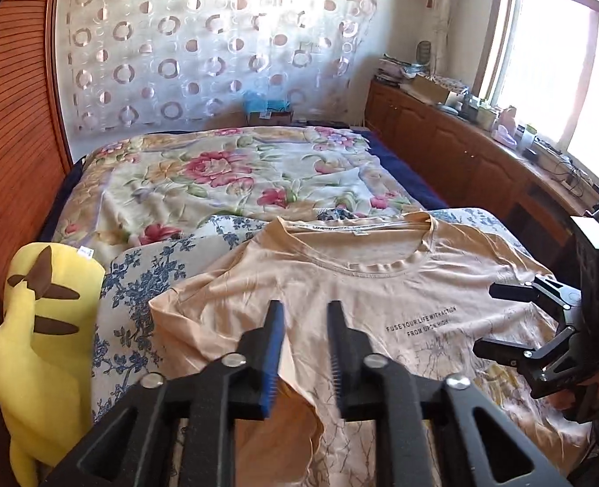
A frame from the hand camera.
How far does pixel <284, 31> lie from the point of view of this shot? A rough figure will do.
144 cm

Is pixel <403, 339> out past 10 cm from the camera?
Yes

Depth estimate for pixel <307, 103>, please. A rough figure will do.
186 cm

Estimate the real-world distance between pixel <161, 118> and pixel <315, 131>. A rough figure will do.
111 cm

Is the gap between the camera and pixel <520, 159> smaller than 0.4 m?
No

